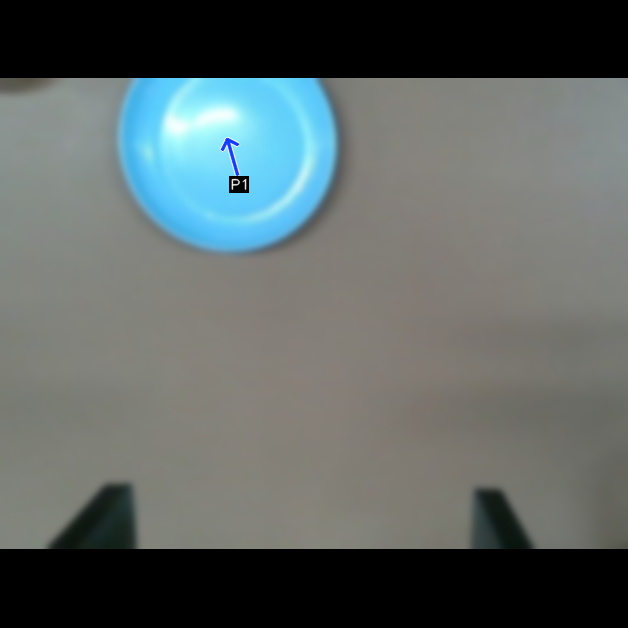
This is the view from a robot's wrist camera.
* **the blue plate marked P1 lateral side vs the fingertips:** Left
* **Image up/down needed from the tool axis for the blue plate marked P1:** Up
